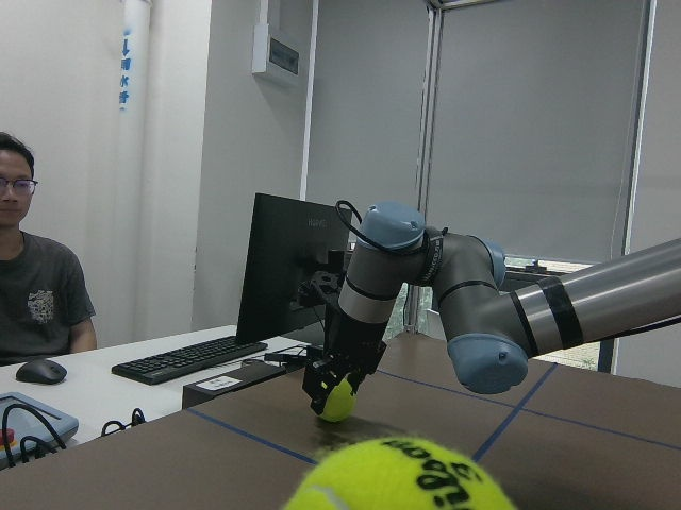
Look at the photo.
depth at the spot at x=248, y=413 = 0.747 m.
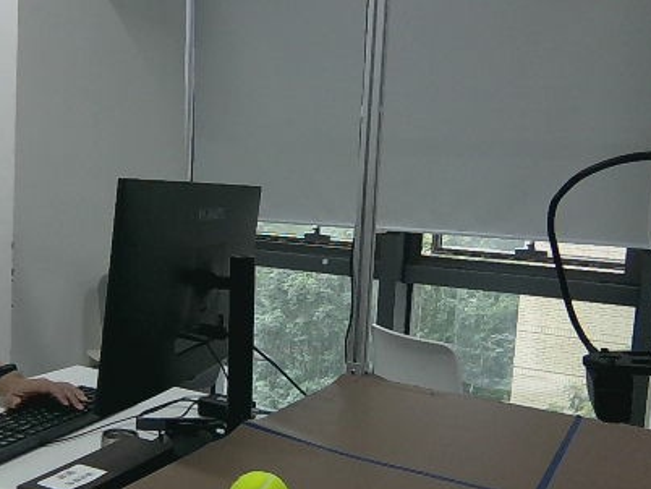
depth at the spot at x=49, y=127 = 2.308 m.
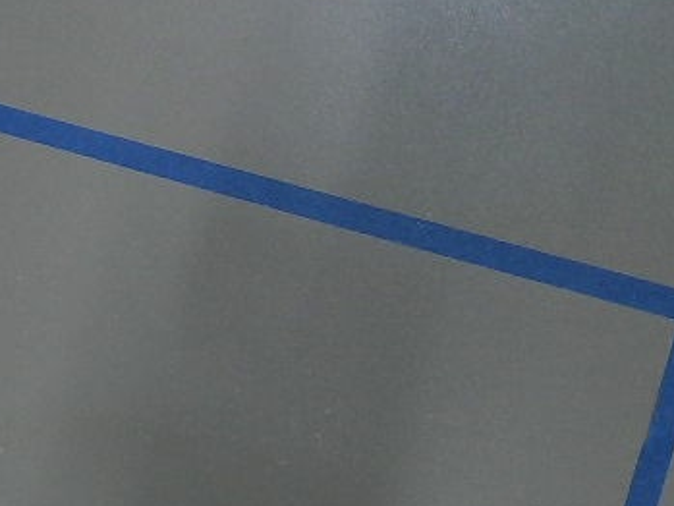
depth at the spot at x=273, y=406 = 0.309 m.
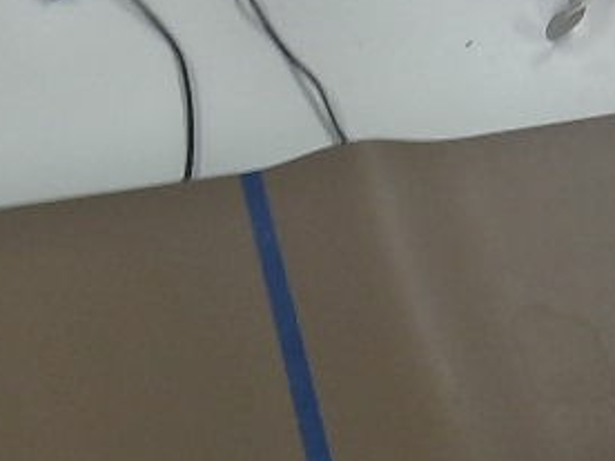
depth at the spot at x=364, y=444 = 0.416 m.
